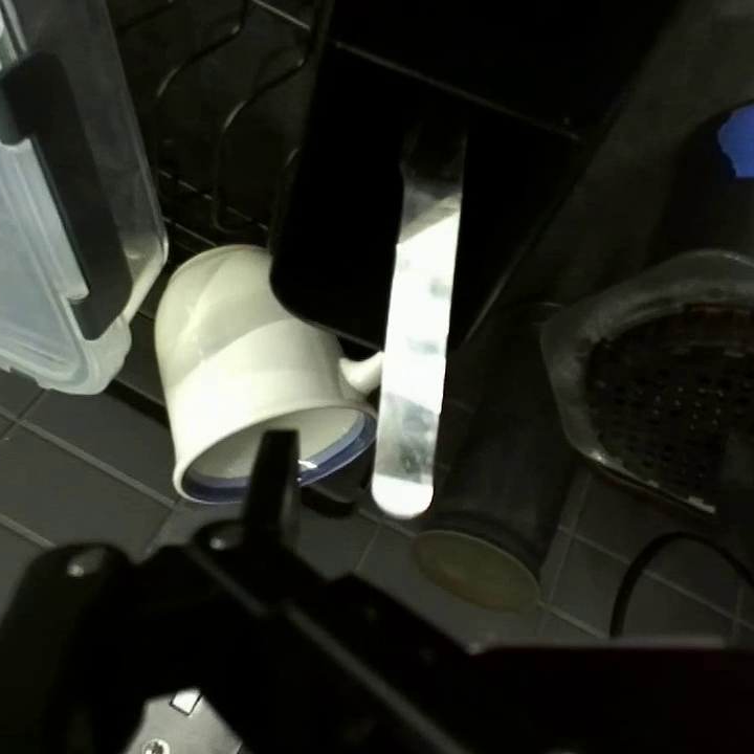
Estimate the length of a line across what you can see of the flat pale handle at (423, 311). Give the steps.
Actual size ≈ 1.6 cm
Endpoints: (389, 308), (449, 314)
Size in pixels = √((449 − 389)² + (314 − 308)²) = 60 px
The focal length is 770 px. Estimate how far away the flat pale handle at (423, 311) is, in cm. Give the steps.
Distance = focal length × actual size / size in pixels = 770 × 1.6 / 60 = 20.5 cm
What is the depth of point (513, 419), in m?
0.35
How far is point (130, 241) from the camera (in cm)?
28.5
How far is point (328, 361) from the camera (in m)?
0.32
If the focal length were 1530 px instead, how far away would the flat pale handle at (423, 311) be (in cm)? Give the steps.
Distance = focal length × actual size / size in pixels = 1530 × 1.6 / 60 = 40.8 cm
